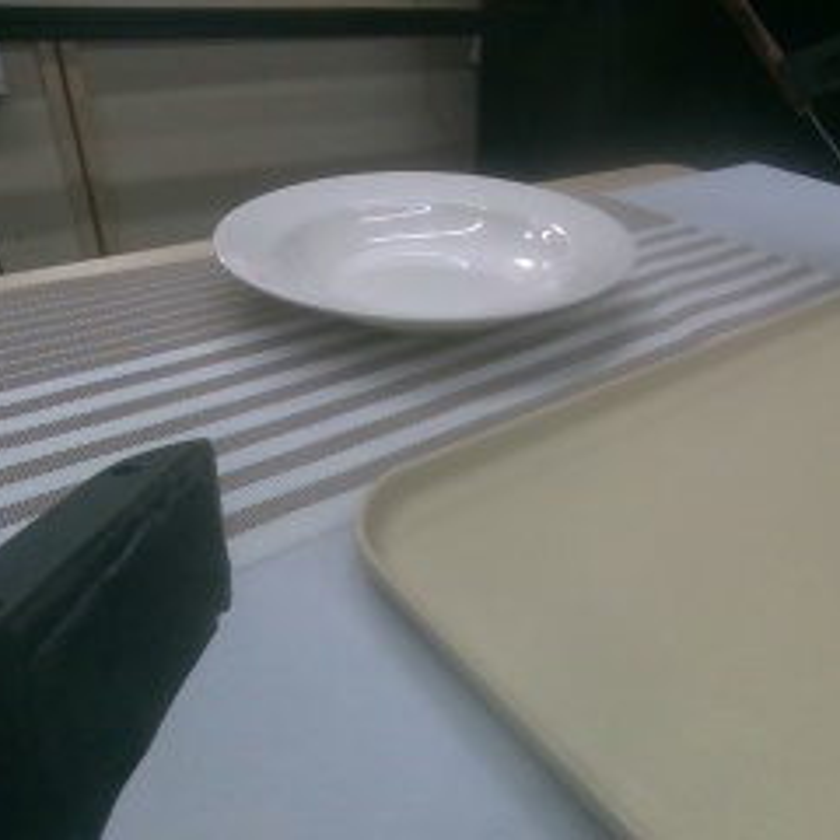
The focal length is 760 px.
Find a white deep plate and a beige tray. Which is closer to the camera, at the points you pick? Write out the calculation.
White deep plate: pixel (425, 246), depth ≈ 44.8 cm
Beige tray: pixel (810, 526), depth ≈ 26.0 cm
Comparison: 26.0 < 44.8
Answer: beige tray
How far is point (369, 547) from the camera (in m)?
0.221
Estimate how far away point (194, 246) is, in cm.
44.2
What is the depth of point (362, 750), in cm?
18.2
